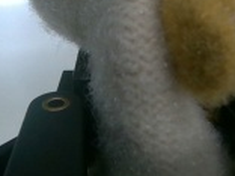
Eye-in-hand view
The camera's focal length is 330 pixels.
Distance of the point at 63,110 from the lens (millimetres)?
around 77 mm
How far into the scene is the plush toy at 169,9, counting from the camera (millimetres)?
around 69 mm
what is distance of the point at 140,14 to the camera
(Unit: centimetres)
around 6.9 cm
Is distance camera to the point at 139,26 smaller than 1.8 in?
no
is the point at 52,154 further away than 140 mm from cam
no
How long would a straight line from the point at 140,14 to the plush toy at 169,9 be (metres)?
around 0.006 m
